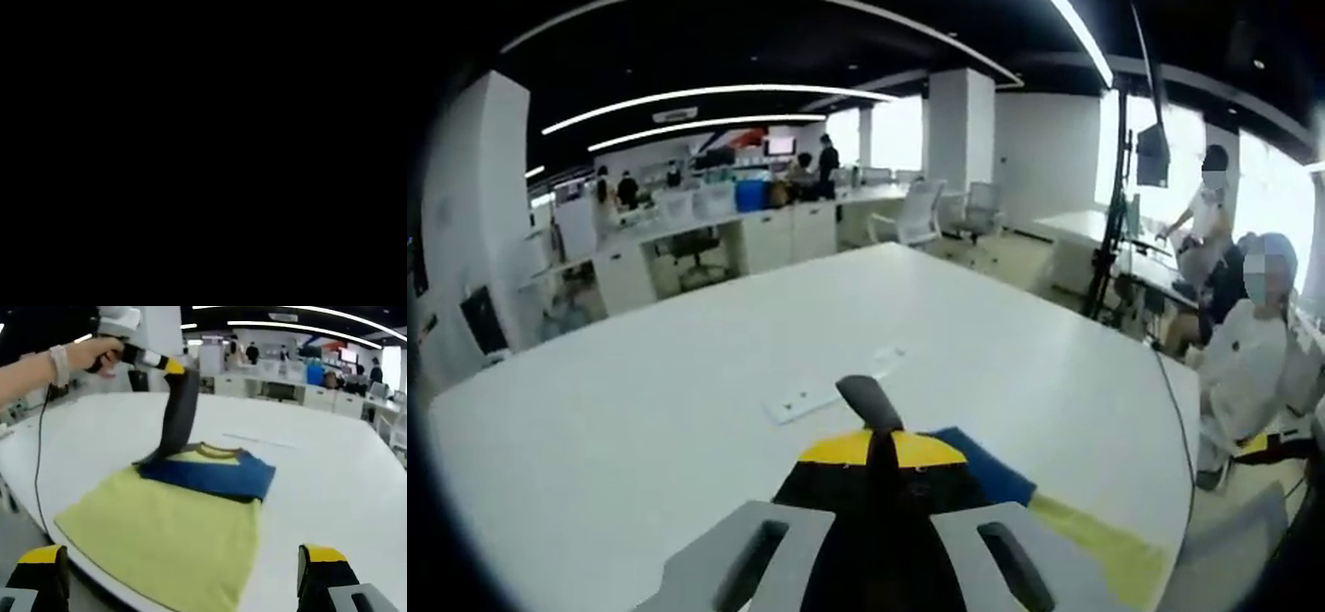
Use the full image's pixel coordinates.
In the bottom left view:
how far away is the white table at (336, 488) from the yellow template at (166, 540)
I need it in m. Return JSON.
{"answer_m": 0.400}
From the camera's point of view, how much farther is the white table at (336, 488) than the yellow template at (166, 540) in m? Return JSON.
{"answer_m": 0.103}
Work out whether point (256, 570) or point (285, 378) is the more distant one. Return JSON.
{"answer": "point (285, 378)"}
Which is the more distant of point (78, 383) and point (251, 568)? Return JSON.
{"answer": "point (78, 383)"}
What's the length of the vector from point (256, 562) to point (285, 378) in m? Return JSON.
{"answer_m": 2.492}
Camera-to-point (256, 562) range in m? Return JSON.
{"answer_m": 0.262}
